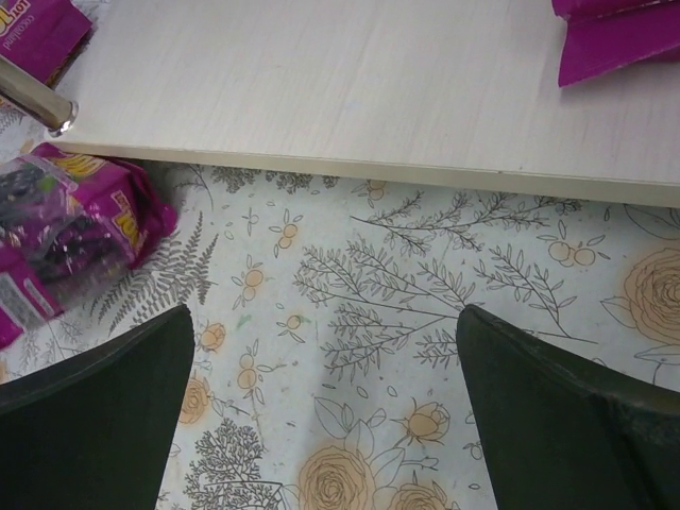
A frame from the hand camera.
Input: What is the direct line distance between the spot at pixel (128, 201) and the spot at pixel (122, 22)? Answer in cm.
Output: 15.0 cm
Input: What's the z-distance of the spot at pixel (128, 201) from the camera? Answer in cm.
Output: 29.8 cm
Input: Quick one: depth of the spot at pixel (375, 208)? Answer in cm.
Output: 26.3 cm
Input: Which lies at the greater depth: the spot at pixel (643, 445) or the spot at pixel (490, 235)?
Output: The spot at pixel (490, 235)
